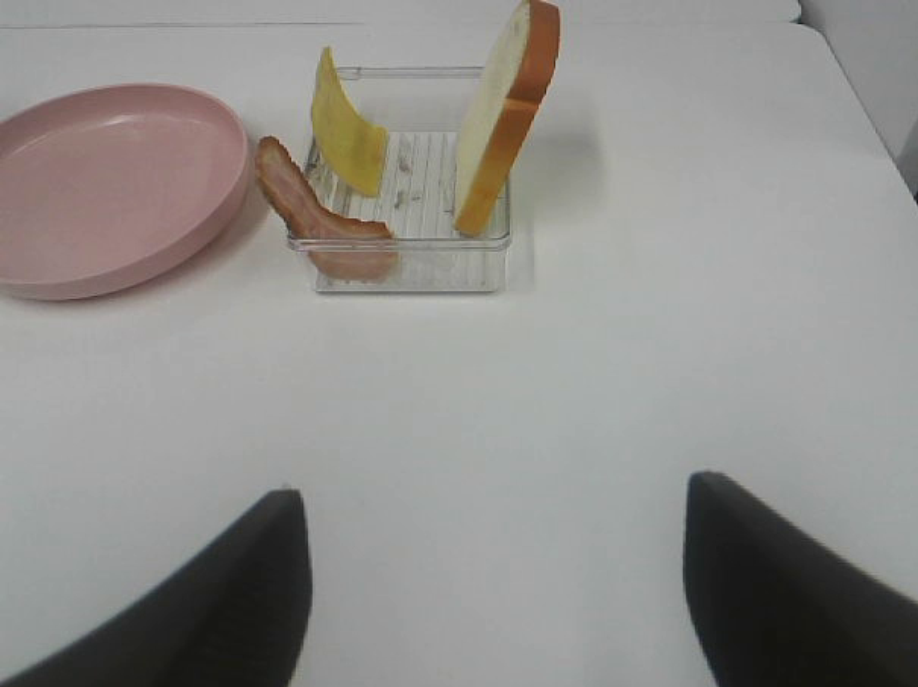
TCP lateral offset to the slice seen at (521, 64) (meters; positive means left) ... -0.025
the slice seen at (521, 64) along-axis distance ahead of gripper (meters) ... 0.324
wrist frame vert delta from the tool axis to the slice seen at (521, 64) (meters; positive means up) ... +0.063
